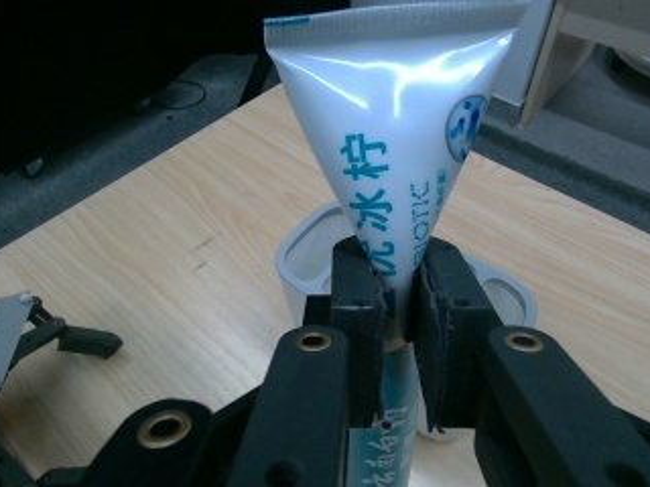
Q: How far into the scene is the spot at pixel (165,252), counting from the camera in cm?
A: about 43 cm
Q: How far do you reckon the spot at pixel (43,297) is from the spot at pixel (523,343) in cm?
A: about 44 cm
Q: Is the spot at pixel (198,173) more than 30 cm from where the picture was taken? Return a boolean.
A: true
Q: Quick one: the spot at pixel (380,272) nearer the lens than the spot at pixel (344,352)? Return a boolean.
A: false
